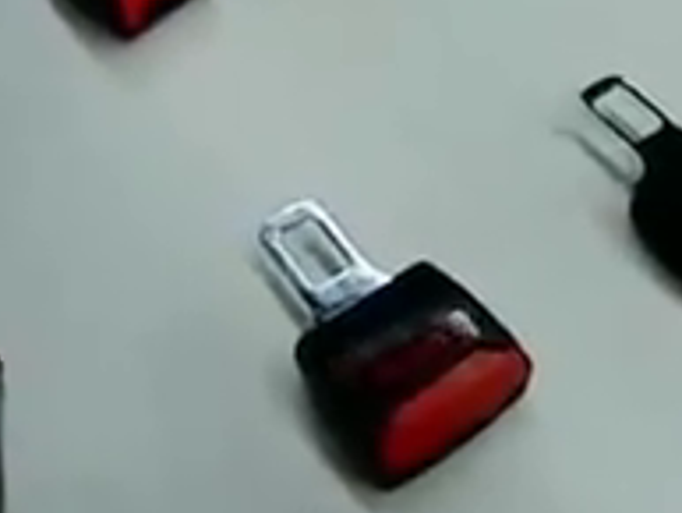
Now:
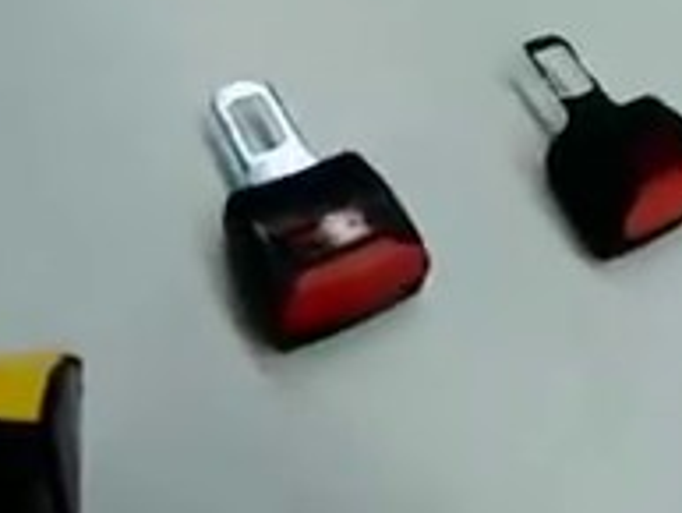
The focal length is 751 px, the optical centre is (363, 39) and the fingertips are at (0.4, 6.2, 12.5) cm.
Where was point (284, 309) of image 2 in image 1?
[384, 447]
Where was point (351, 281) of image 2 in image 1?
[451, 402]
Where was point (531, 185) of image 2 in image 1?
[620, 240]
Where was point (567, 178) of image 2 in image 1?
[657, 227]
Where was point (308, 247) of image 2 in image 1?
[398, 376]
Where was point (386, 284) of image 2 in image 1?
[490, 397]
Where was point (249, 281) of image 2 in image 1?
[340, 423]
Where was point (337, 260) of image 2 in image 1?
[432, 384]
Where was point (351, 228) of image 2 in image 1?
[440, 347]
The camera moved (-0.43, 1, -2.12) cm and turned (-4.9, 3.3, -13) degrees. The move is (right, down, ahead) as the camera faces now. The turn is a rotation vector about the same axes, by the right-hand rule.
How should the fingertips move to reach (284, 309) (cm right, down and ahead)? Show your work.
In image 1: (384, 447)
Lens distortion: too large to triangulate
Depth ≈ 19.1 cm
Right of the camera ≈ -2.1 cm
Down from the camera ≈ 7.2 cm
From the fingertips = (right, down, depth) - fingertips = (-2.1, 7.2, 19.1) - (0.4, 6.2, 12.5) = (-2.5, 1.0, 6.6) cm
Between the fingers? no
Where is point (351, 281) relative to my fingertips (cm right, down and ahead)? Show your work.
In image 1: (451, 402)
Lens distortion: too large to triangulate
Depth ≈ 19.6 cm
Right of the camera ≈ -0.3 cm
Down from the camera ≈ 6.5 cm
From the fingertips = (right, down, depth) - fingertips = (-0.3, 6.5, 19.6) - (0.4, 6.2, 12.5) = (-0.7, 0.3, 7.1) cm
Between the fingers? no
